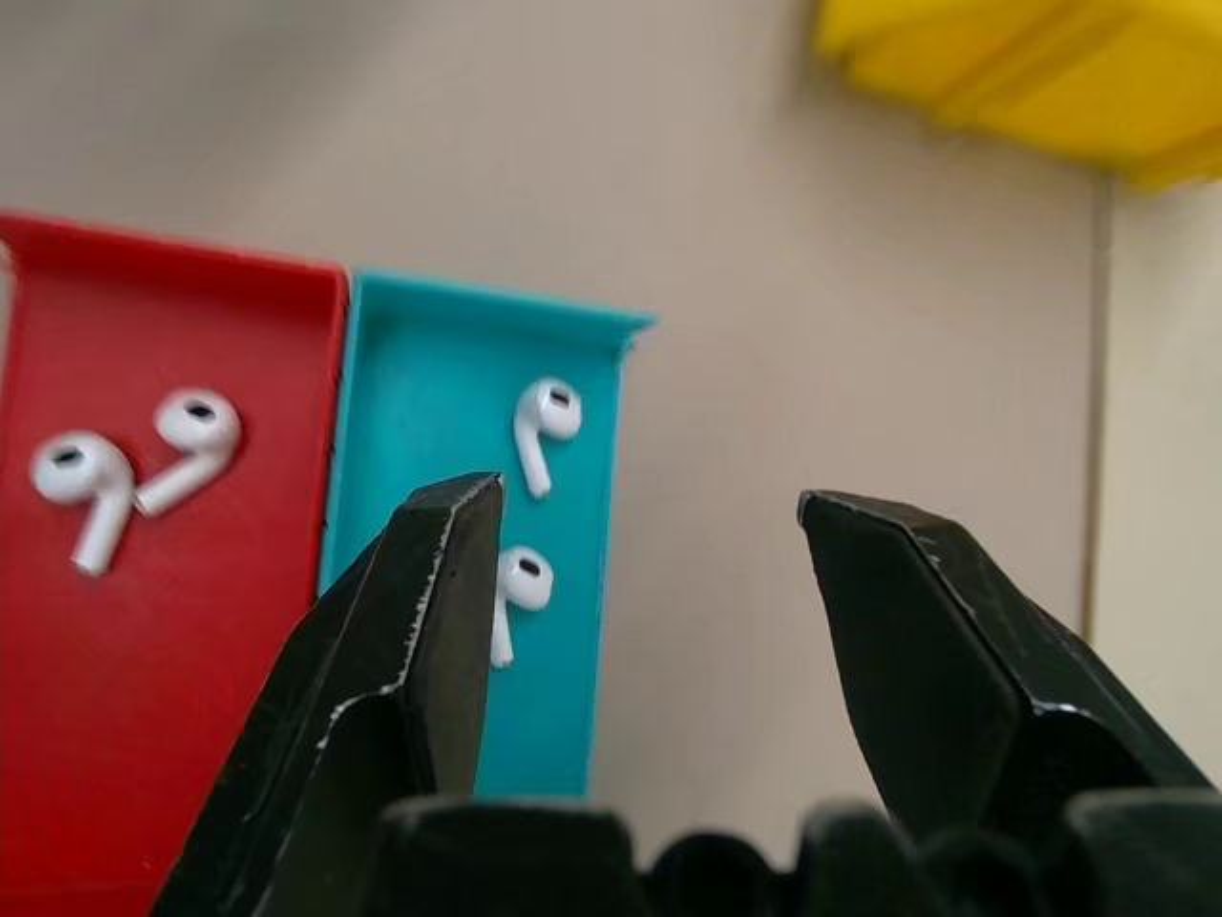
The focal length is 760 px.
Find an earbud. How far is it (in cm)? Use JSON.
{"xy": [79, 467], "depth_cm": 15.7}
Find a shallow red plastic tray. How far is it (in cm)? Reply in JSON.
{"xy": [134, 669], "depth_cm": 16.6}
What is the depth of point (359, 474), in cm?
18.2
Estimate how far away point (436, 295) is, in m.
0.172
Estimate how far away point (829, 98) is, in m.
0.237
